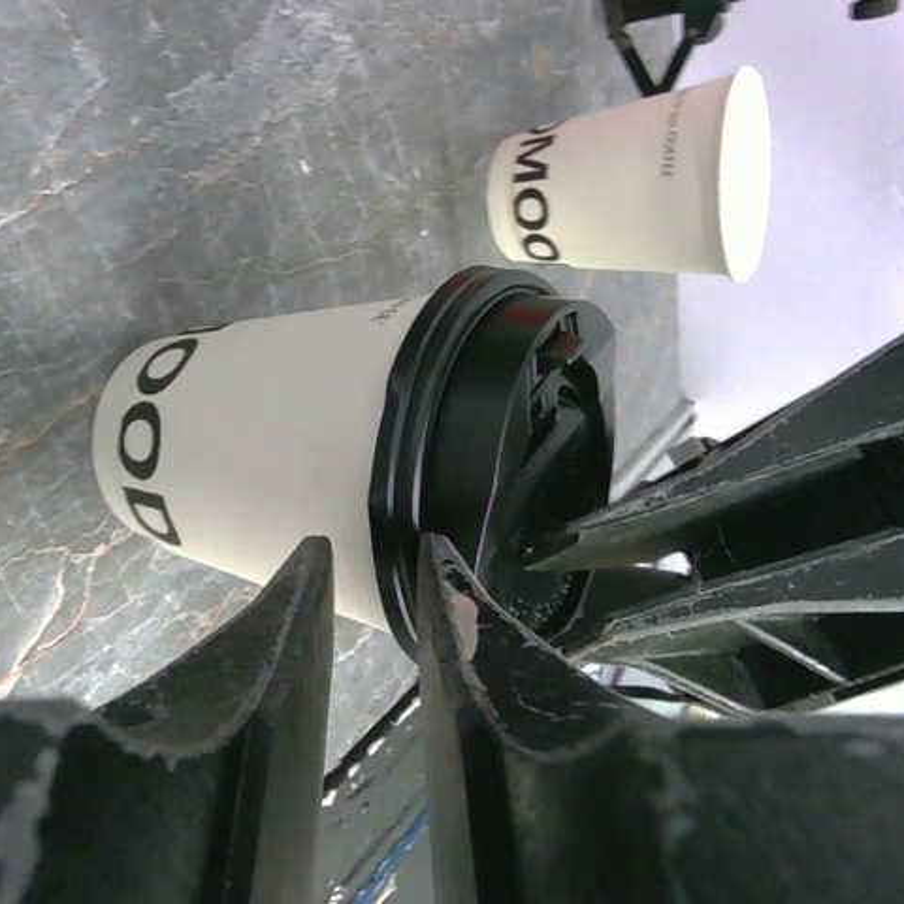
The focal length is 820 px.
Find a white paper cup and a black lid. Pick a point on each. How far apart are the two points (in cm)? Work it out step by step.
White paper cup: at (626, 189), depth ≈ 34.4 cm
Black lid: at (494, 447), depth ≈ 14.8 cm
Difference in the image plane ≈ 13.9 cm
Depth difference = 34.4 - 14.8 = 19.6 cm
Straight-line distance = √(difference in the image plane² + depth difference²) = √(13.9² + 19.6²) = 24.0 cm
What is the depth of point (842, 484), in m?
0.19
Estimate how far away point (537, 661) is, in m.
0.09
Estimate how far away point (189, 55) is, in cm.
23.4
